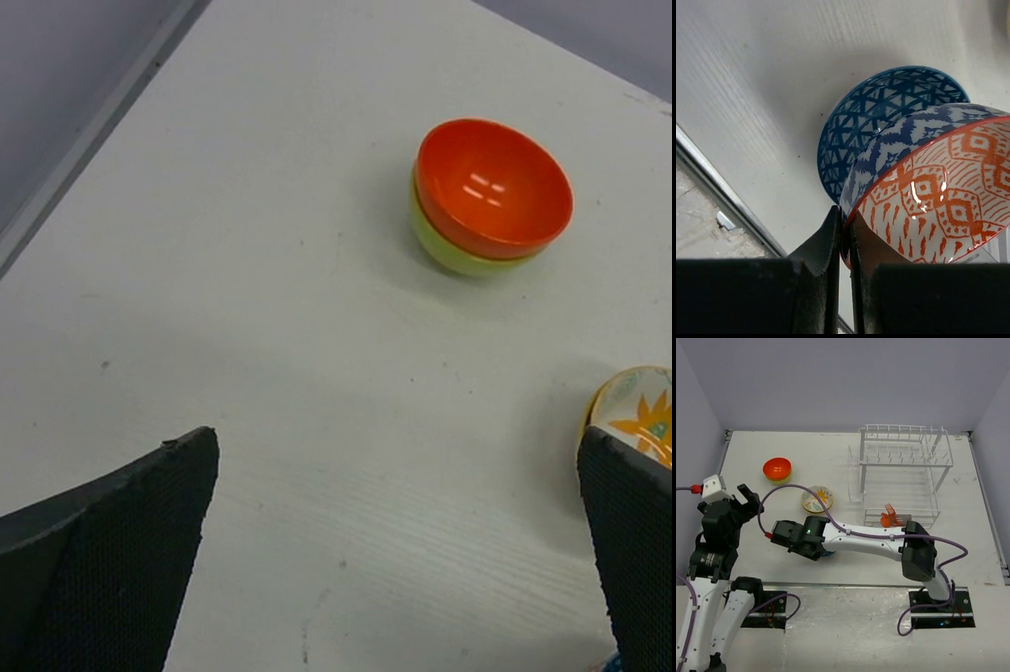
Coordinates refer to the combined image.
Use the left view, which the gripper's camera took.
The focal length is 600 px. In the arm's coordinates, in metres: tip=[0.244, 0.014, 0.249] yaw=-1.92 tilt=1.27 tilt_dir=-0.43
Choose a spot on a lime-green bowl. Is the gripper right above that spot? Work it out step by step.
Lime-green bowl: pixel (446, 254)
Where the gripper would land: (303, 565)
Gap right in the picture: about 0.077 m
Gap up in the picture: about 0.203 m
Picture right, in the arm's axes = (cos(yaw), sin(yaw)) = (cos(-1.92), sin(-1.92)) = (-0.342, -0.940)
Picture up, in the arm's axes = (-sin(yaw), cos(yaw)) = (0.940, -0.342)
Move = gap right * picture right + gap up * picture up = 0.077 * (-0.342, -0.940) + 0.203 * (0.940, -0.342) = (0.164, -0.142) m
Goal = tip + move = (0.244, 0.014) + (0.164, -0.142) = (0.408, -0.128) m
Distance to move = sqrt(0.164^2 + (-0.142)^2) = 0.217 m
Lined up (within 0.02 m)? 0.217 >= 0.02, so no
